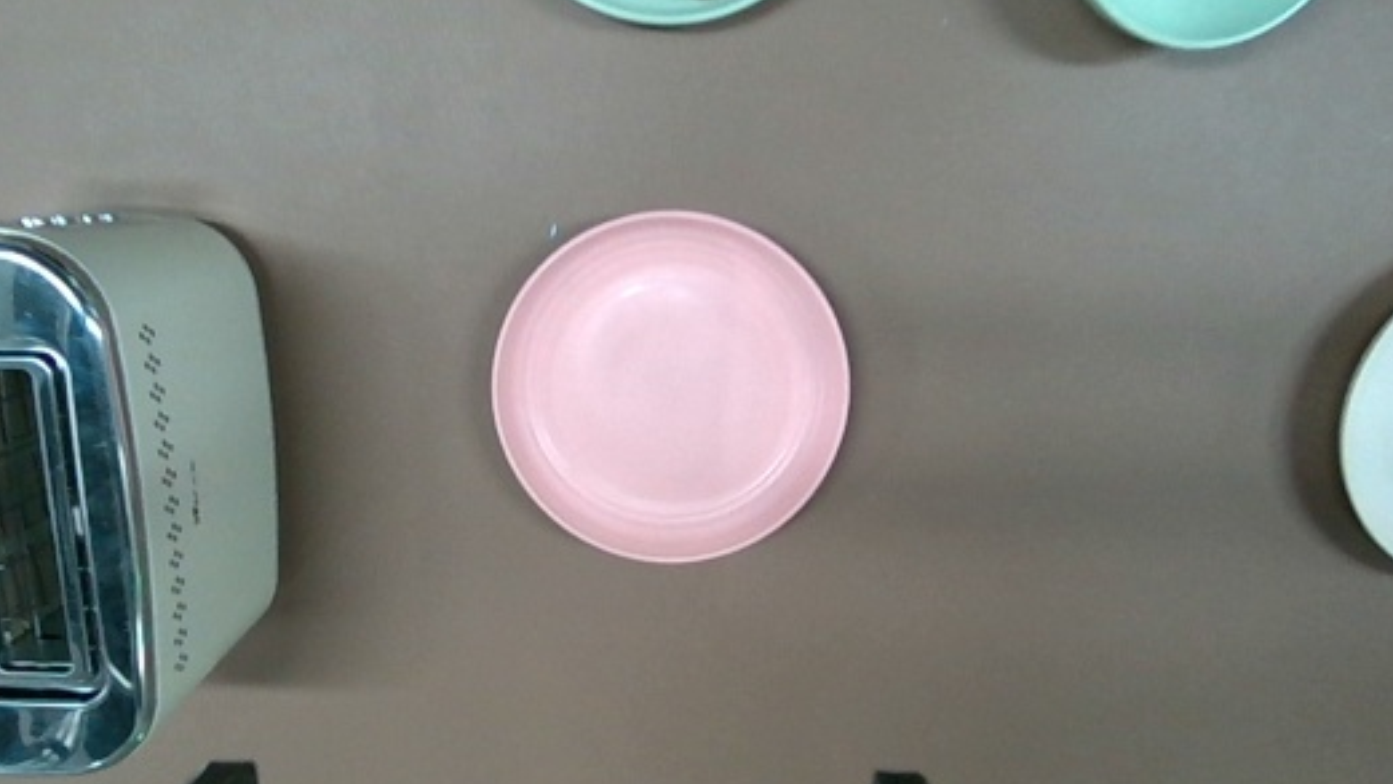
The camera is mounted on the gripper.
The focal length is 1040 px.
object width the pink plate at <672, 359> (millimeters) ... 200
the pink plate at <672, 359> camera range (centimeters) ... 59.2
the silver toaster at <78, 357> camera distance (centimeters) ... 43.0
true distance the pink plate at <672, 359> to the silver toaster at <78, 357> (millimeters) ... 301
